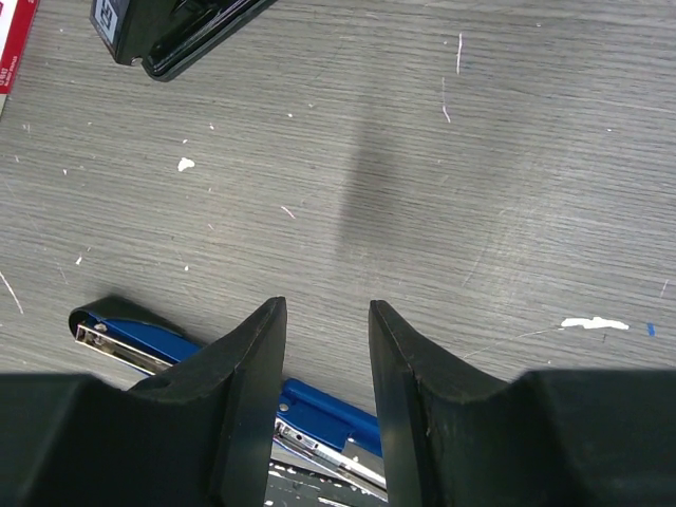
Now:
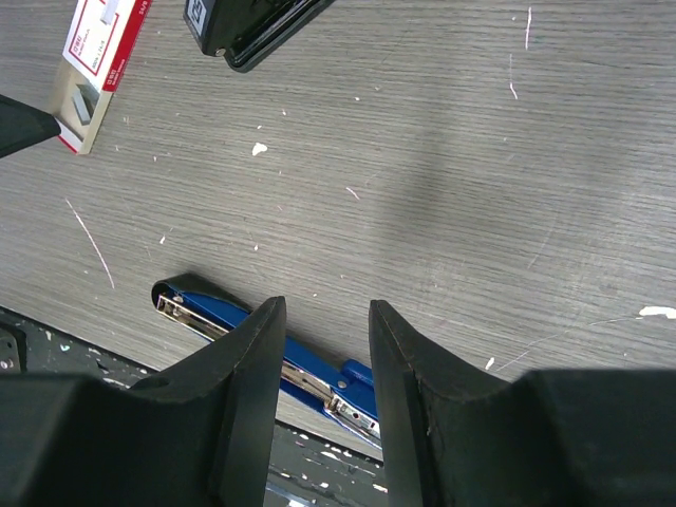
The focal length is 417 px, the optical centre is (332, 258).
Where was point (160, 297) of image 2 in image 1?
[78, 326]
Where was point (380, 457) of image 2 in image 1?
[325, 472]
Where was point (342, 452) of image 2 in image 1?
[286, 469]
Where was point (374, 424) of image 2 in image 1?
[318, 444]
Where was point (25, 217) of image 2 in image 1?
out of view
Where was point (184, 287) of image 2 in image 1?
[107, 314]
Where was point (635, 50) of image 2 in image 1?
[555, 81]
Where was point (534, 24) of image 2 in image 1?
[465, 50]
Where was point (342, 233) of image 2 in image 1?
[279, 253]
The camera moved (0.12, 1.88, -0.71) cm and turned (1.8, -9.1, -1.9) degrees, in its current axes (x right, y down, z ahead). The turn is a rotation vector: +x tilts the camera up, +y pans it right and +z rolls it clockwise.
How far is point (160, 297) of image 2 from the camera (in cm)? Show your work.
Match in image 1: (78, 326)
Lens distortion: small
With the camera's turn undone = (78, 326) rotated by (-1.8, 9.1, 1.9) degrees = (158, 327)
Parallax in y = 327 − 297 = 30 px
Pixels from centre = 327 − 258 = 69 px
Depth = (focal length × move down − pixels from centre × move ahead) / parallax = (417 × 1.88 − 69 × (-0.71)) / 30 = (783.96 − (-48.99)) / 30 = 832.95 / 30 = 27.8 cm
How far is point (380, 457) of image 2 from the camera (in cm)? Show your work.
Match in image 1: (325, 472)
Lens distortion: small
With the camera's turn undone = (325, 472) rotated by (-1.8, 9.1, 1.9) degrees = (385, 492)
Parallax in y = 492 − 457 = 35 px
Pixels from centre = 492 − 258 = 234 px
Depth = (focal length × move down − pixels from centre × move ahead) / parallax = (417 × 1.88 − 234 × (-0.71)) / 35 = (783.96 − (-166.14)) / 35 = 950.1 / 35 = 27.1 cm
